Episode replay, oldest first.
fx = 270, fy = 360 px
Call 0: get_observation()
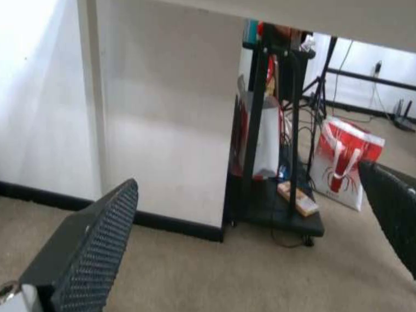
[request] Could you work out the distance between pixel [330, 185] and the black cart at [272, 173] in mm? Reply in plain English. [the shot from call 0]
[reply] It's about 380 millimetres.
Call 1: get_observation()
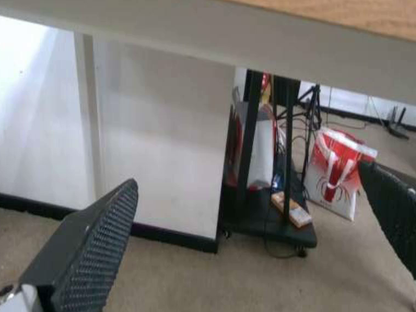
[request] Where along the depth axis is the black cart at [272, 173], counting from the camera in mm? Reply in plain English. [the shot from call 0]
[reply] 1180 millimetres from the camera.
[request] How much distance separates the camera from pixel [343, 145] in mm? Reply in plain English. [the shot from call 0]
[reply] That's 1272 millimetres.
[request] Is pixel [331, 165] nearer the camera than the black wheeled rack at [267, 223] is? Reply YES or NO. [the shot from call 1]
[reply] NO
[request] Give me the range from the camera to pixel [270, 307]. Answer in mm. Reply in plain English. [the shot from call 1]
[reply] The depth is 883 millimetres.
